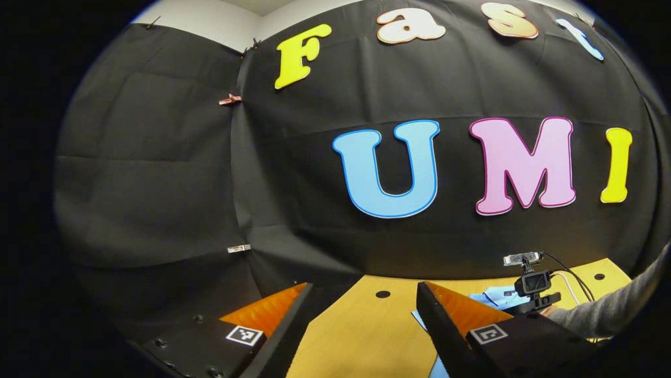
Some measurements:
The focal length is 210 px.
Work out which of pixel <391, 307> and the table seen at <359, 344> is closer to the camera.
The table seen at <359, 344>
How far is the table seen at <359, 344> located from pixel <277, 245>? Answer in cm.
Roughly 54.7 centimeters
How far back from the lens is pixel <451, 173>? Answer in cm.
Roughly 53.8 centimeters
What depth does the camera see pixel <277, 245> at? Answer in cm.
Roughly 82.1 centimeters
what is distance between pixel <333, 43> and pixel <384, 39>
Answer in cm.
Roughly 20.0 centimeters
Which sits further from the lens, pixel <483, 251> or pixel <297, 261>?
Pixel <297, 261>
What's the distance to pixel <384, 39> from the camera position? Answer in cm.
Roughly 55.5 centimeters
